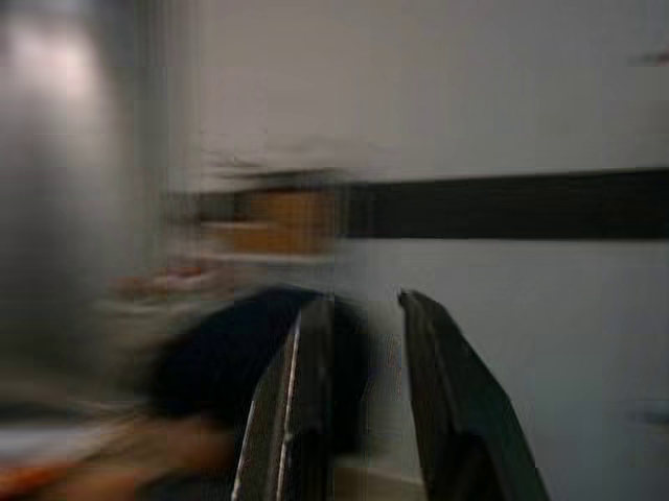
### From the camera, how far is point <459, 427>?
approx. 2.6 inches

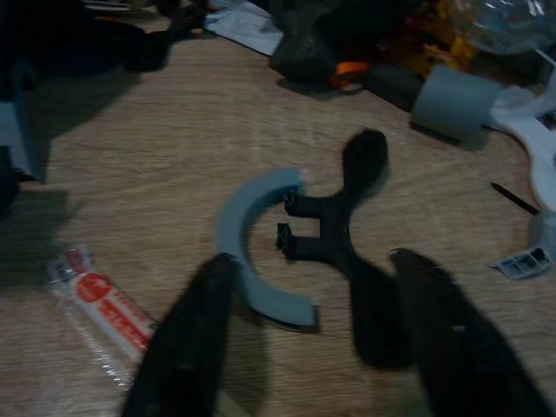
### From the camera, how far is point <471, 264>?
approx. 5.5 inches

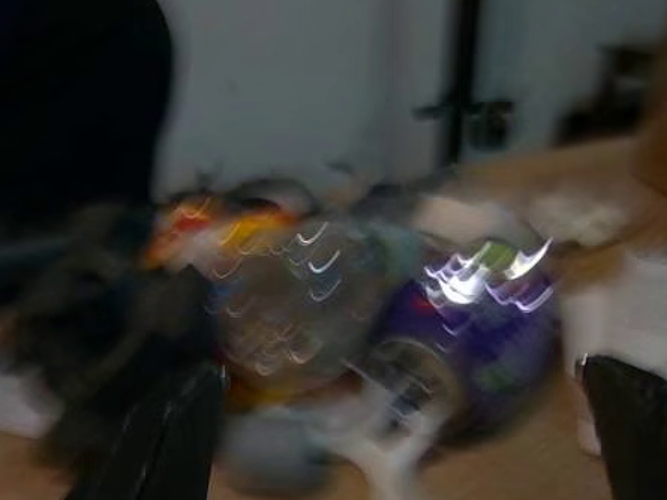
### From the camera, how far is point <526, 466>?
approx. 10.3 inches

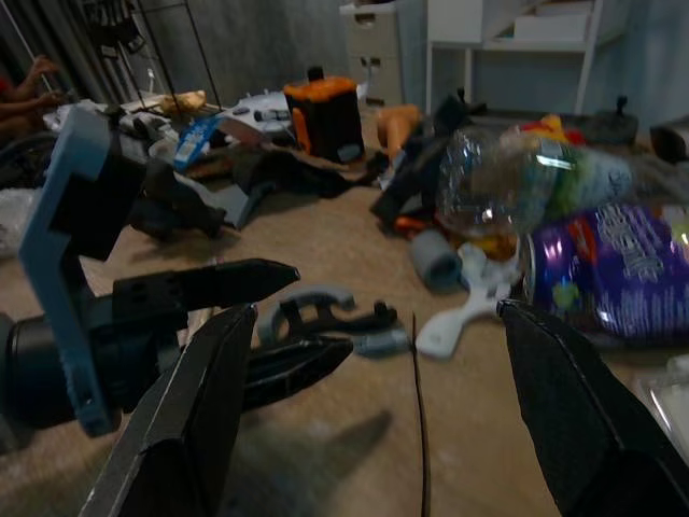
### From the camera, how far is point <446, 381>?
approx. 9.8 inches

